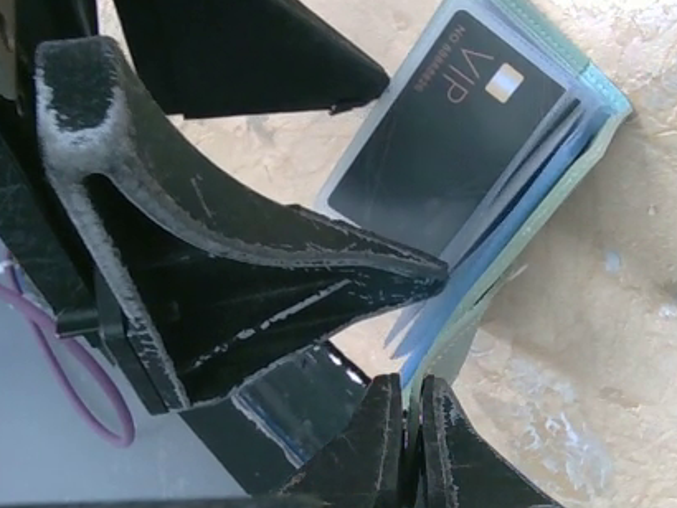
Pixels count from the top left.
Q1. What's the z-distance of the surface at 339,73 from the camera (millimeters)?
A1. Somewhere near 214 mm.

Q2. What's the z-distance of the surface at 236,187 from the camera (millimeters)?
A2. Somewhere near 128 mm.

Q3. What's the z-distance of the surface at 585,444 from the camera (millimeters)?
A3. Somewhere near 225 mm.

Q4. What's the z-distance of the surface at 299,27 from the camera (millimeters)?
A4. Somewhere near 198 mm.

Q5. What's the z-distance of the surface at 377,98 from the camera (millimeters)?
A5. Somewhere near 228 mm.

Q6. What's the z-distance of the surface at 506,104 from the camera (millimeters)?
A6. Somewhere near 214 mm.

